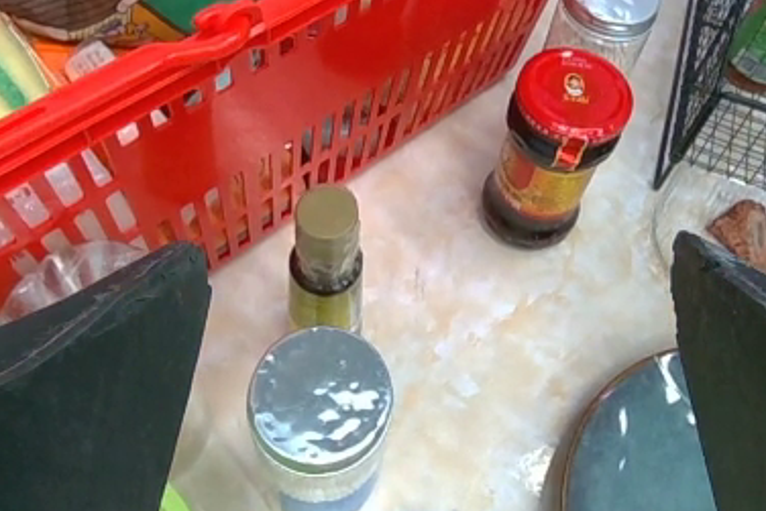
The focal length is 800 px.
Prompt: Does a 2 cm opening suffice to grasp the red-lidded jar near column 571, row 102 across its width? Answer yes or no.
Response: no

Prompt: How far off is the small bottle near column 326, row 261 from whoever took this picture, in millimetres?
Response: 369 mm

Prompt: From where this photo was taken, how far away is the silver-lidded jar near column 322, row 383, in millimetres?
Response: 316 mm

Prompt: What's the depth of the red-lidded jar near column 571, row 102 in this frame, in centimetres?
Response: 43.6 cm

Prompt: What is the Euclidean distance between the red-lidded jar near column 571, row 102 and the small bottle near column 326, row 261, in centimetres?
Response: 16.2 cm

